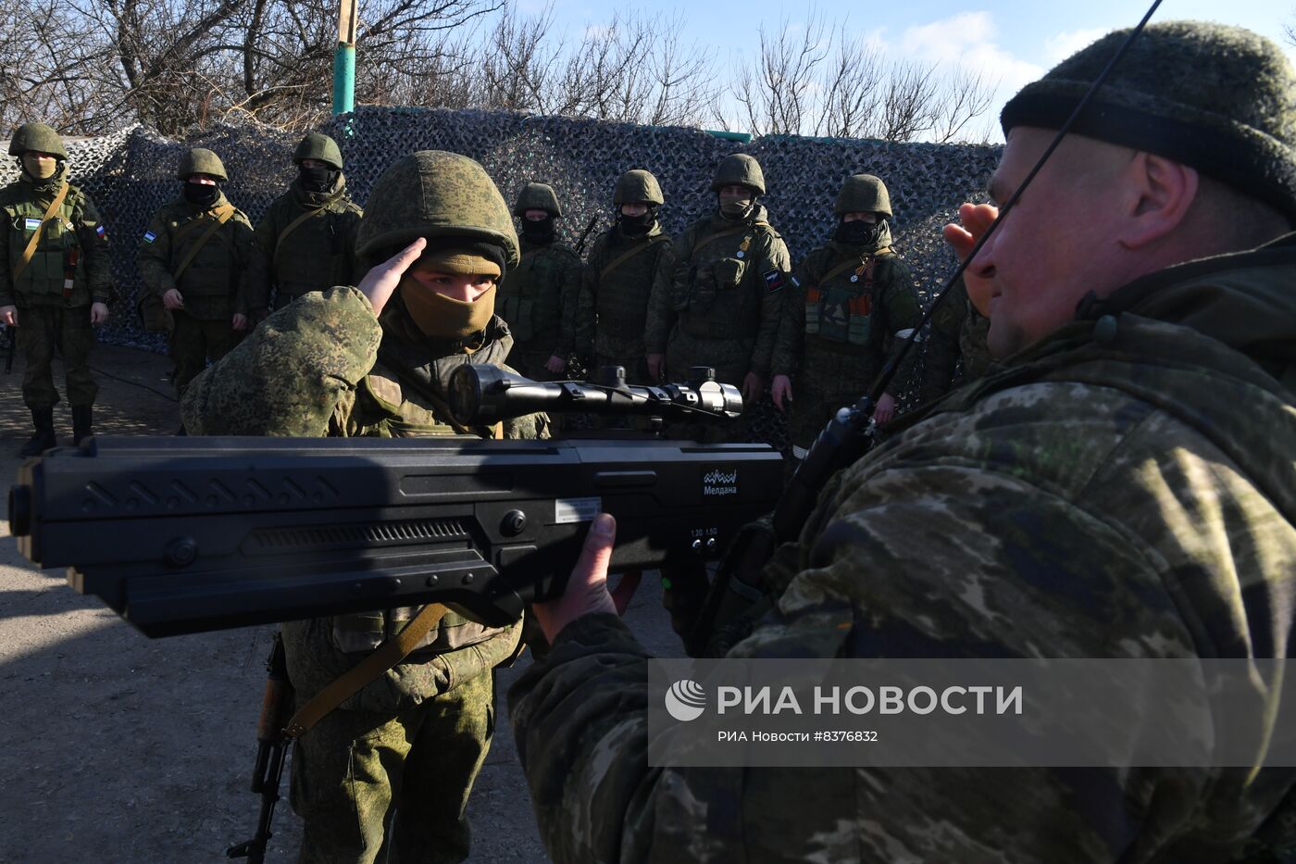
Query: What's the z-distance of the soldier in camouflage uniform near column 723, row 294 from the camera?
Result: Approx. 4.62 metres
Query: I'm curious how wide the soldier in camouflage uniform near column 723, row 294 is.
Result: Approx. 0.50 metres
